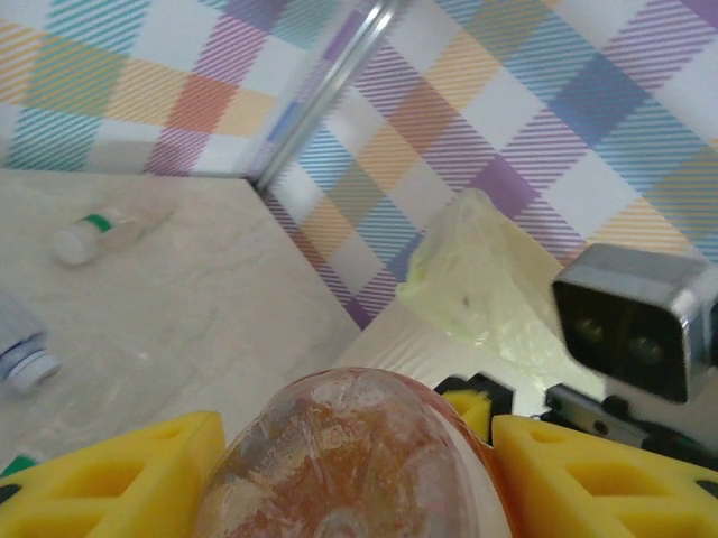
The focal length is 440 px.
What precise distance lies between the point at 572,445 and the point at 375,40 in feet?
2.472

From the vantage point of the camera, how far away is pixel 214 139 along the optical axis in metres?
0.705

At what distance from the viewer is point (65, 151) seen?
1.767 ft

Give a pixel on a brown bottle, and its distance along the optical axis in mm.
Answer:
[359,460], 67 mm

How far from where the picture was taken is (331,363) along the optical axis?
630 mm

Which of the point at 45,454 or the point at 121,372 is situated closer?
the point at 45,454

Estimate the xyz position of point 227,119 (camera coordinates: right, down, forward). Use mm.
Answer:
(-196, -236, 685)

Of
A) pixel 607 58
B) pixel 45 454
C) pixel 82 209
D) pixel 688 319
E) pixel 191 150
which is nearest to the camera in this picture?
pixel 688 319

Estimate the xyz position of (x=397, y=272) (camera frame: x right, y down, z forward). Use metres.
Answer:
(0.078, 0.004, 0.766)

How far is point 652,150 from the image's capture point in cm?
56.1

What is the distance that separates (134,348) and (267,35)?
449 millimetres

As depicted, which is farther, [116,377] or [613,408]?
[116,377]

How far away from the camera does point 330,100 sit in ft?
2.503

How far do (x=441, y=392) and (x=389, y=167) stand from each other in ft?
1.971

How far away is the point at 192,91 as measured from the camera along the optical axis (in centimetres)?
59.8

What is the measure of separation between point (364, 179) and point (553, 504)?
2.414 ft

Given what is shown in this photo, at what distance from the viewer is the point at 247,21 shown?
0.566 m

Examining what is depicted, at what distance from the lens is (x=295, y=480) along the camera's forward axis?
0.068 metres
